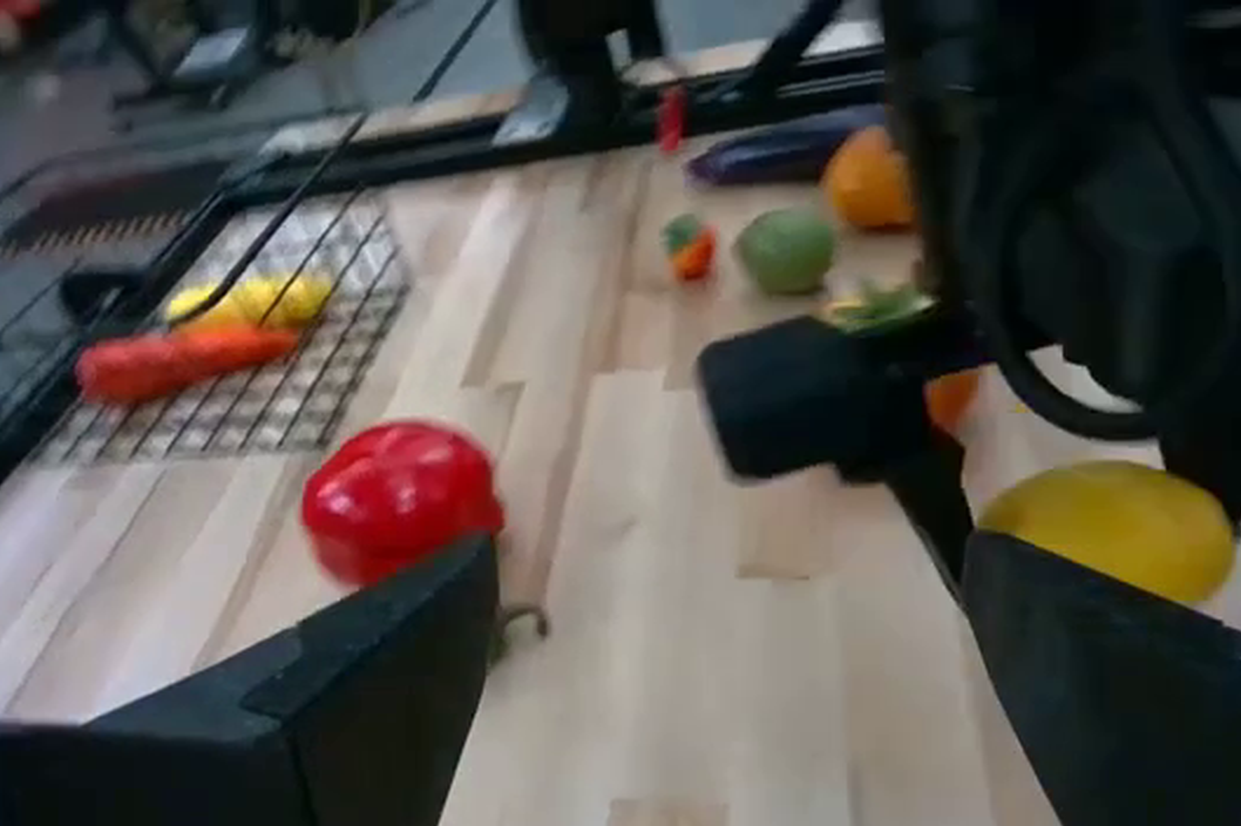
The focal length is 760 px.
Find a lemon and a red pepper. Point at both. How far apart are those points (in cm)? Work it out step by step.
Lemon: pixel (1115, 515), depth: about 20.1 cm
Red pepper: pixel (402, 493), depth: about 32.3 cm
Gap across the image: about 23.2 cm
Depth gap = 32.3 - 20.1 = 12.2 cm
Total distance = sqrt(gap across the image^2 + depth gap^2) = sqrt(23.2^2 + 12.2^2) = 26.2 cm
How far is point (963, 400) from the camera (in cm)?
34.5
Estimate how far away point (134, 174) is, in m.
3.259
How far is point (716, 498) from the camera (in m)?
0.368
